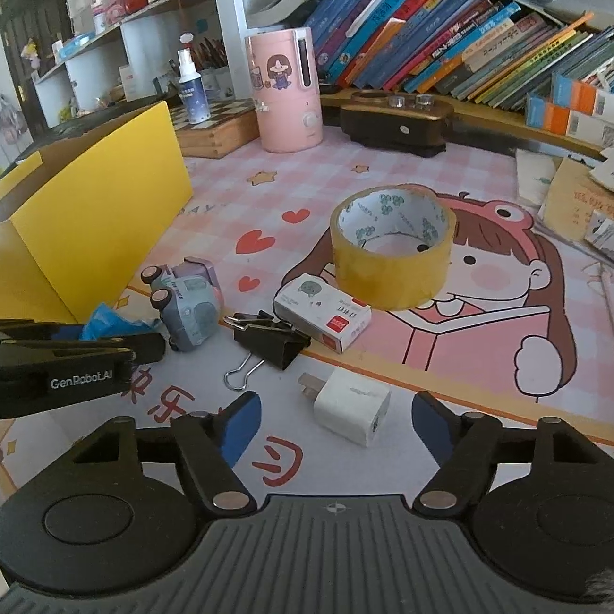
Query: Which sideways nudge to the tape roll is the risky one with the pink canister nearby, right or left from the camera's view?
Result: left
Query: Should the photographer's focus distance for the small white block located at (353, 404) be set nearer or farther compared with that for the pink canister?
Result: nearer
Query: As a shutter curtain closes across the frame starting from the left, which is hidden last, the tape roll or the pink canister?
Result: the tape roll
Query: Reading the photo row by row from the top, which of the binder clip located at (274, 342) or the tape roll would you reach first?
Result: the tape roll
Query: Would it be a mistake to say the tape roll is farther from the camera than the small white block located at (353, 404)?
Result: no
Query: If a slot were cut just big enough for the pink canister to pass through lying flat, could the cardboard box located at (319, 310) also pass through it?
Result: yes
